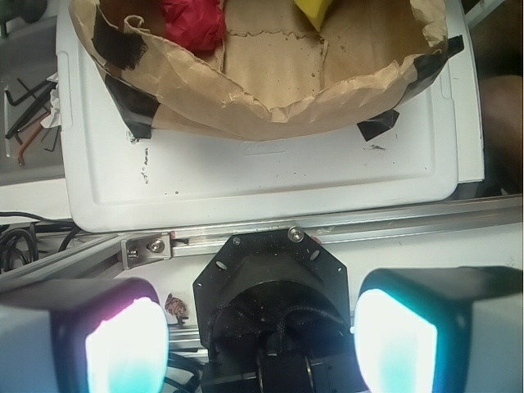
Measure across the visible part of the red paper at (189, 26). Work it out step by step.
Real size ≈ 5.7 cm
Edge pixels: (166, 26), (225, 26)
Size in the image = 225 - 166 = 59 px
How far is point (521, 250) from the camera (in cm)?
29.2
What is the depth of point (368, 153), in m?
0.286
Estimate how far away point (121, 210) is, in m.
0.292
